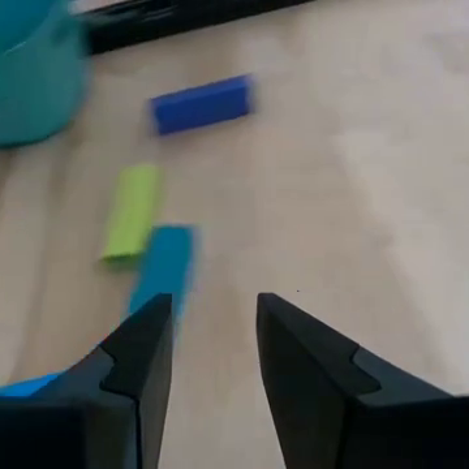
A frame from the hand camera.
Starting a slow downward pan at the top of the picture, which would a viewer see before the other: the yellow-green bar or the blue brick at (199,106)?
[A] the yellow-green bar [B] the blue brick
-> [B]
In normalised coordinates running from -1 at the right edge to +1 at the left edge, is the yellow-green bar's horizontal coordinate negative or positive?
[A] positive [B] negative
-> [A]
